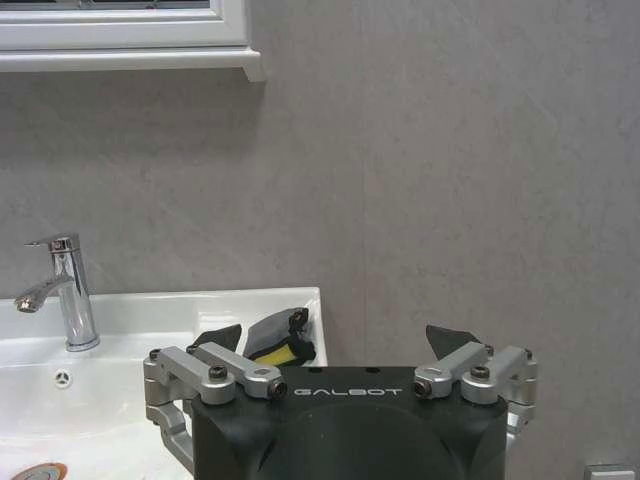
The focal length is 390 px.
the towel near x=276, y=339 depth (from camera) ... 51.1 cm
the towel near x=276, y=339 distance from pixel x=170, y=251 ... 30.0 cm
pixel x=497, y=340 depth ... 75.0 cm
est. distance pixel x=639, y=231 to pixel x=85, y=255 ... 101.5 cm
lens-to-pixel x=602, y=251 distance ... 72.7 cm
camera-to-pixel x=427, y=68 distance ... 66.7 cm
estimated 3D distance, pixel x=497, y=340 to pixel x=505, y=281 ... 11.8 cm
